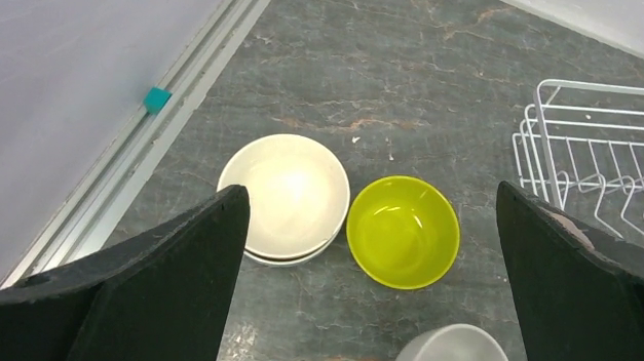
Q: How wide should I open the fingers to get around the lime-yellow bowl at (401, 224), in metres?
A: 0.11 m
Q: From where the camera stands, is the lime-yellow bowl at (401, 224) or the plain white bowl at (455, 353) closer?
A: the plain white bowl
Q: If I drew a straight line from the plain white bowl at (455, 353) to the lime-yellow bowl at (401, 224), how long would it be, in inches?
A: 7 in
